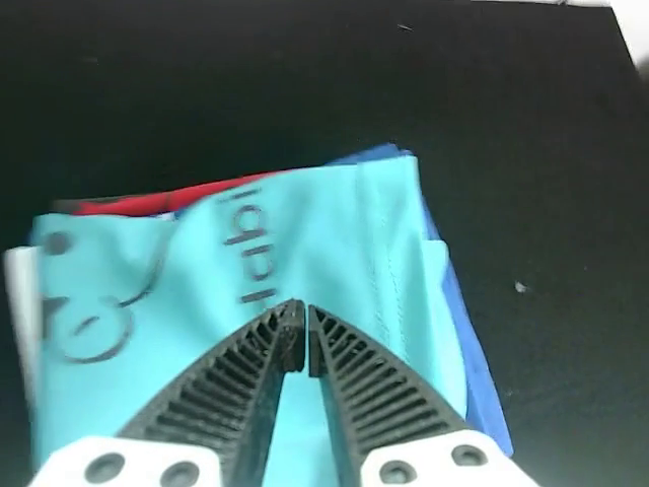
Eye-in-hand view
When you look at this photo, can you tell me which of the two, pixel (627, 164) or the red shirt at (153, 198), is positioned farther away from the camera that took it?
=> pixel (627, 164)
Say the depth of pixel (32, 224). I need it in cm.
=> approx. 24.2cm
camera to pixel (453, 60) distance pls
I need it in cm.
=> approx. 34.2cm
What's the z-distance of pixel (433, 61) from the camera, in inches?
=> approx. 13.3in
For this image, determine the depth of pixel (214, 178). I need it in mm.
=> approx. 273mm
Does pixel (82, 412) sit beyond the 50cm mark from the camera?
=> no
